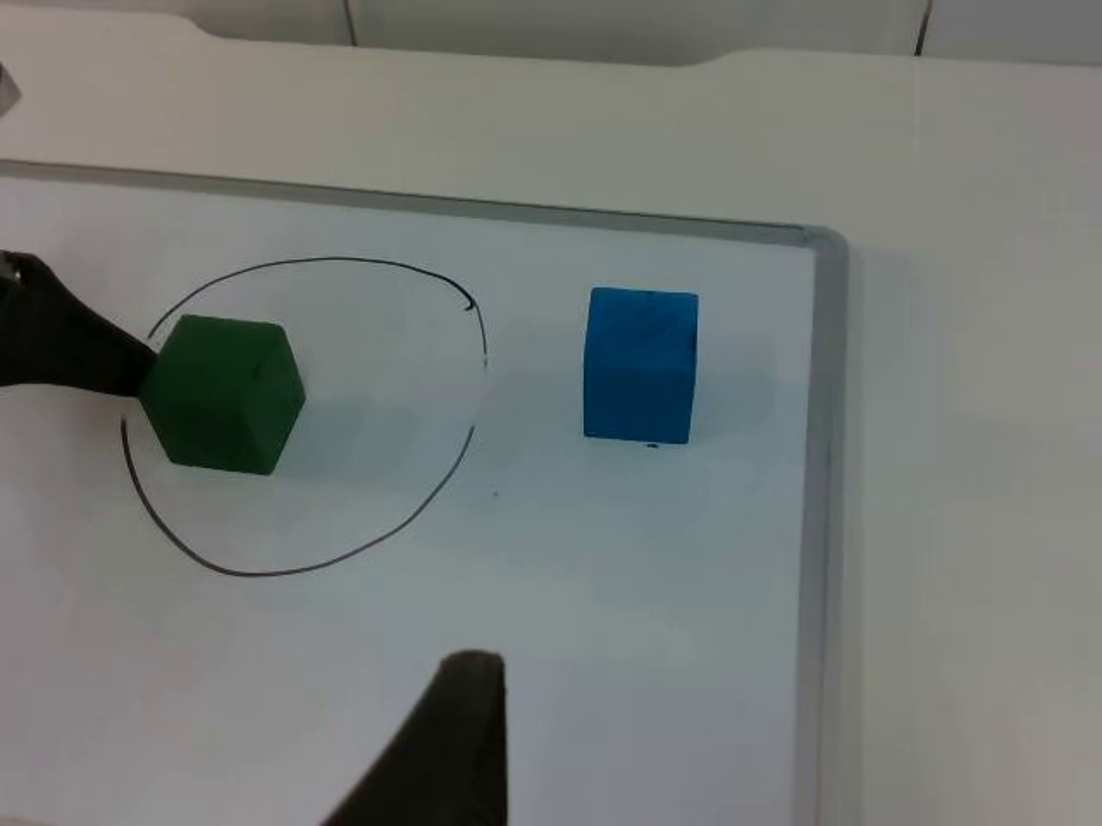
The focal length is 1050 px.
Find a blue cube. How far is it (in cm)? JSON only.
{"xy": [643, 367], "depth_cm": 44.3}
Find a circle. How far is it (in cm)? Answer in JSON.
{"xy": [259, 567], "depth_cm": 44.6}
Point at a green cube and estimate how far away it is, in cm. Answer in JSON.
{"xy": [222, 393], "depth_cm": 44.3}
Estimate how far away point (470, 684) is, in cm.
10.7
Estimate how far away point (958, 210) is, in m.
0.59
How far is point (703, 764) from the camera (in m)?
0.38
